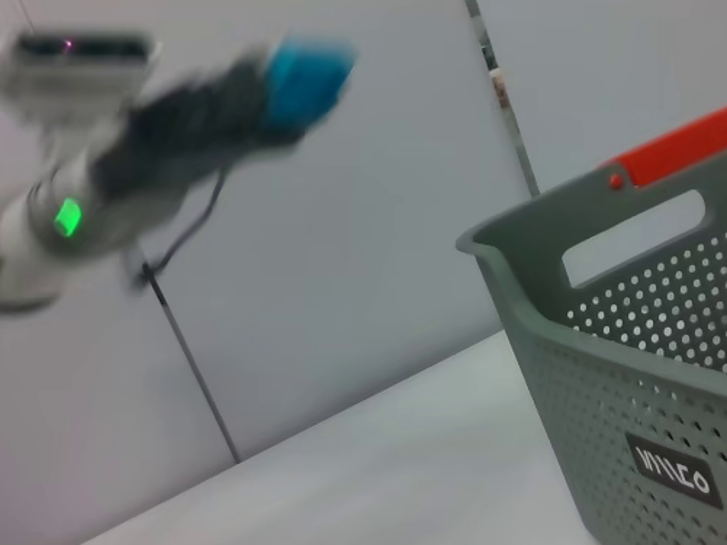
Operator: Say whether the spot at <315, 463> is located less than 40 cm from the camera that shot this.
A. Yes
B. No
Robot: B
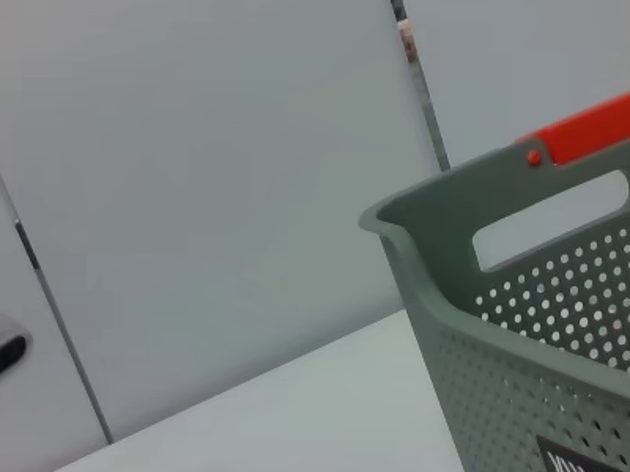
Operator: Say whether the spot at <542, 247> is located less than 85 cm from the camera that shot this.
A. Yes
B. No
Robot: A
